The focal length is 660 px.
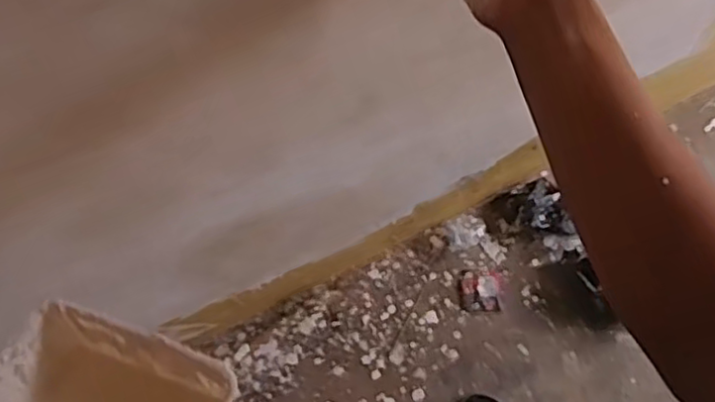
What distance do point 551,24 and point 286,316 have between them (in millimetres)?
1116

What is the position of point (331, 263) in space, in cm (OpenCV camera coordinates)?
(-5.7, 13.8, 145.0)

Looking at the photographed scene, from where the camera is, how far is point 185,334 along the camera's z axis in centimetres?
129.1

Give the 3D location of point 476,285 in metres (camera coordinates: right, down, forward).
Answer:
(0.263, 0.187, 1.460)

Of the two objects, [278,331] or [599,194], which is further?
[278,331]

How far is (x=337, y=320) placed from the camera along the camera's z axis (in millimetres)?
1439

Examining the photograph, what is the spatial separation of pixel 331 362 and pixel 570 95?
1095mm

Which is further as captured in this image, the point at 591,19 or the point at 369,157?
the point at 369,157

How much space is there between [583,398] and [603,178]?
1095 millimetres

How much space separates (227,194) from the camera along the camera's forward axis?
907mm

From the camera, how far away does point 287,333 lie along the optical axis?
1429mm

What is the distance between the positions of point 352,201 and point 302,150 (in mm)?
273

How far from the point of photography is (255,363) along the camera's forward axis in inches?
55.55

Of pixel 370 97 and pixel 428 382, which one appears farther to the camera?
pixel 428 382

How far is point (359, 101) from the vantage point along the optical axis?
81.7cm

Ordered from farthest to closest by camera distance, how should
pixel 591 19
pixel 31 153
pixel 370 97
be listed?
1. pixel 370 97
2. pixel 31 153
3. pixel 591 19

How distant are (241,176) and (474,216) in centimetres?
74.1

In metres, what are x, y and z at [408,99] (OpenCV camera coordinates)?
(0.064, -0.128, 0.836)

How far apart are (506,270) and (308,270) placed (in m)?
0.437

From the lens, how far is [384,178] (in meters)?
1.087

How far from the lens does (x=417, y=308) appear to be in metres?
1.451

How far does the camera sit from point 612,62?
0.405 m

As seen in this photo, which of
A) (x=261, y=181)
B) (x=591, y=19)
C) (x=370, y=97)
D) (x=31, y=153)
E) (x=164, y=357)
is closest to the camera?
(x=591, y=19)
